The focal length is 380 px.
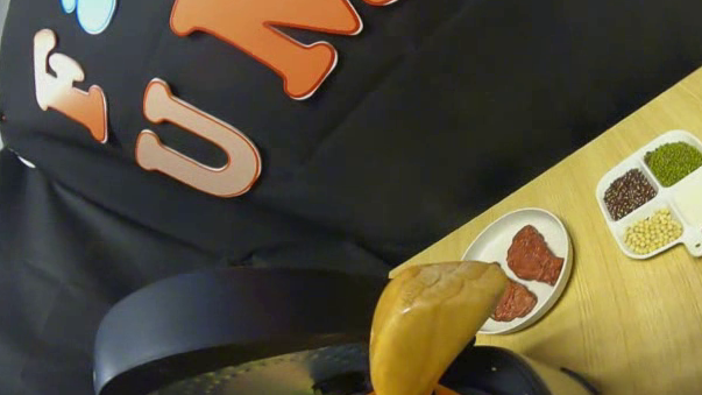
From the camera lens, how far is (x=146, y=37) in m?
0.52

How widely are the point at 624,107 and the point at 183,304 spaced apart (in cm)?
61.8

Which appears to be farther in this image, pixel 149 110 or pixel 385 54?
pixel 149 110

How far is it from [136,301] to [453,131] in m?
0.54

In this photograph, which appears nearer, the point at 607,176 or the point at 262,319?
the point at 262,319

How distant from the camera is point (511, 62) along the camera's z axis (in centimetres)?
46.5

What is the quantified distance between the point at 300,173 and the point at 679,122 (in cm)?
62.1

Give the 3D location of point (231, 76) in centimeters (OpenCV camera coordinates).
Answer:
(-19.9, -22.3, 55.7)

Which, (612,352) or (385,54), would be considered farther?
(385,54)

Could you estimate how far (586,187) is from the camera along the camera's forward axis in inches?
17.98

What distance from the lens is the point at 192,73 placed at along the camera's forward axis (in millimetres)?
558

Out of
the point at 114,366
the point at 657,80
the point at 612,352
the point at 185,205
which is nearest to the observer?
the point at 114,366

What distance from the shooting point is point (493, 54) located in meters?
0.47

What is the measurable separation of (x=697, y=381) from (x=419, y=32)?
565 mm

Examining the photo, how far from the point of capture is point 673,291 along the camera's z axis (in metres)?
0.25

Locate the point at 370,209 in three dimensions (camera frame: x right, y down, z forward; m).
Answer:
(0.038, 0.025, 0.711)

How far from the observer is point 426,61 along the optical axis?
497 mm

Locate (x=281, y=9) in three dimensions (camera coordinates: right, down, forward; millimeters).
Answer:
(-110, -308, 473)

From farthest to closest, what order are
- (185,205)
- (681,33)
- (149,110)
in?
(185,205) → (149,110) → (681,33)

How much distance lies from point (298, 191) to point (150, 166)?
31.8 cm

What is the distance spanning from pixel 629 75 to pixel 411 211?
1.565 feet

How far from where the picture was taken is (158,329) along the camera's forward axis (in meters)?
0.10

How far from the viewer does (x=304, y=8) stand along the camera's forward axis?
467 millimetres
